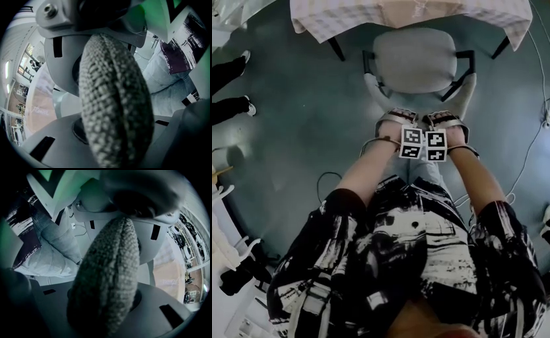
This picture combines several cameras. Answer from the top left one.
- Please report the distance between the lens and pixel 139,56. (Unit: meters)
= 1.170
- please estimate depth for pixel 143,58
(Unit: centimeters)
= 112.0
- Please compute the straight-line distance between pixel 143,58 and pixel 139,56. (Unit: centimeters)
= 14.7
